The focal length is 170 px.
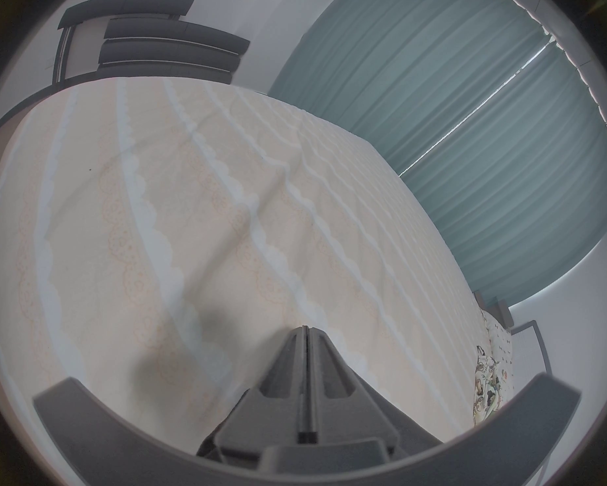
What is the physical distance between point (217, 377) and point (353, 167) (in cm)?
45.7

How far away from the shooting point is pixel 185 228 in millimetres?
103

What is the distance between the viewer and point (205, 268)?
9.9 cm

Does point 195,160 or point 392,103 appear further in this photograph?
point 392,103

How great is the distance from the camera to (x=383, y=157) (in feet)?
4.24

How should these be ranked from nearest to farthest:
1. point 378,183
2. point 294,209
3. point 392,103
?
1. point 294,209
2. point 378,183
3. point 392,103

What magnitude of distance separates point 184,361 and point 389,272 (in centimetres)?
25.2

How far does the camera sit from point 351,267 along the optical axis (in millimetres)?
186

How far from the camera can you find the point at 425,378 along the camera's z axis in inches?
6.47

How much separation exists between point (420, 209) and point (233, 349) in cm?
101.6

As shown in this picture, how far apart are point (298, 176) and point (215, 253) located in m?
0.16

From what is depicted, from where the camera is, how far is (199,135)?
0.510ft

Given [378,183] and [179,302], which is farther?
[378,183]

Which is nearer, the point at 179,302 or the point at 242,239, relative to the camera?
the point at 179,302

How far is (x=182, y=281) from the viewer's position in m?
0.09

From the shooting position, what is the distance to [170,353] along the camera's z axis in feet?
0.21

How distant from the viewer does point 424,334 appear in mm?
212

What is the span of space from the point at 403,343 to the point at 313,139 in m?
0.41

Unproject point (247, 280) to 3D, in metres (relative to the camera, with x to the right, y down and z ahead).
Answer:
(-0.039, 0.026, 0.114)

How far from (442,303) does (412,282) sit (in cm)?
17.3

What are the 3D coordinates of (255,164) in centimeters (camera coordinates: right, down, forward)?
(-5.6, -9.1, 18.2)

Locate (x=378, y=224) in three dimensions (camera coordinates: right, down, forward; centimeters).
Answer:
(13.8, -3.3, 29.6)

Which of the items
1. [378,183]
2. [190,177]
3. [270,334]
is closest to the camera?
[270,334]
